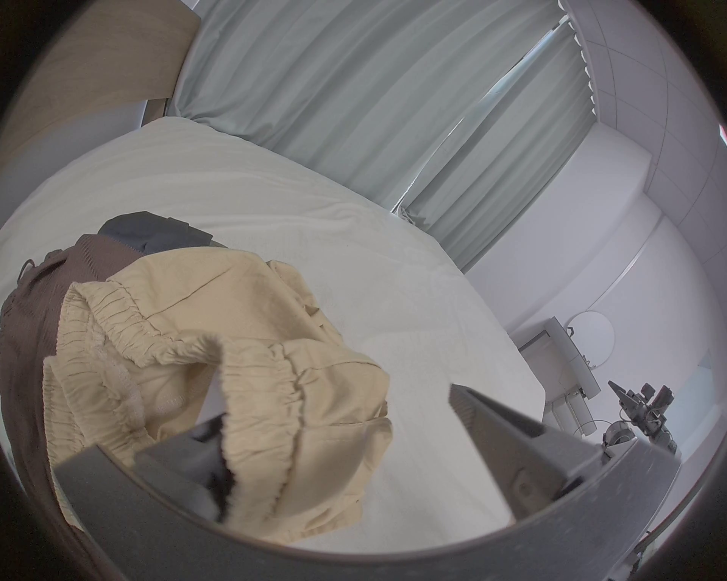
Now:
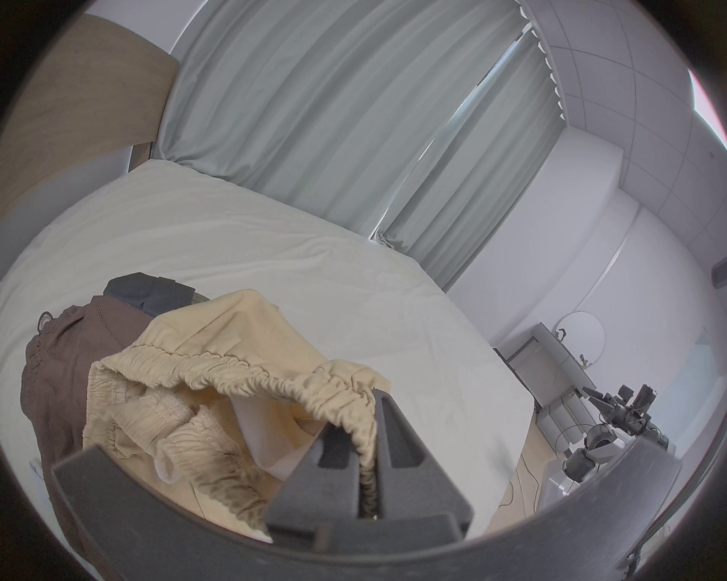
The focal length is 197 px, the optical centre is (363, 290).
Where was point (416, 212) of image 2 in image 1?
[442, 189]
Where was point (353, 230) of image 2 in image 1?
[375, 202]
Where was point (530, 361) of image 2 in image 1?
[538, 354]
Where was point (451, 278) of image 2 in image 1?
[470, 261]
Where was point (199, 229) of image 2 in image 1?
[218, 179]
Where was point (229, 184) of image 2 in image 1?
[248, 143]
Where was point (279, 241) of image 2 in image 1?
[304, 200]
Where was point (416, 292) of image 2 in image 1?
[440, 270]
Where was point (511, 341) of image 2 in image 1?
[522, 332]
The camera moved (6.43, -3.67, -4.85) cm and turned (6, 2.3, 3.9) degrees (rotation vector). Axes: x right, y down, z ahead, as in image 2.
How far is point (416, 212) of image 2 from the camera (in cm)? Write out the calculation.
Match in image 1: (442, 189)
Lens distortion: too large to triangulate
Depth ~ 140.2 cm
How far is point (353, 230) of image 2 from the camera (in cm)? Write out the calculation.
Match in image 1: (375, 202)
Lens distortion: small
With the camera's turn undone = (375, 202) rotated by (-6, -2.3, -3.9) degrees = (362, 225)
Shift in x = 362 - 353 = 9 px, too small to triangulate
Depth ~ 135.4 cm
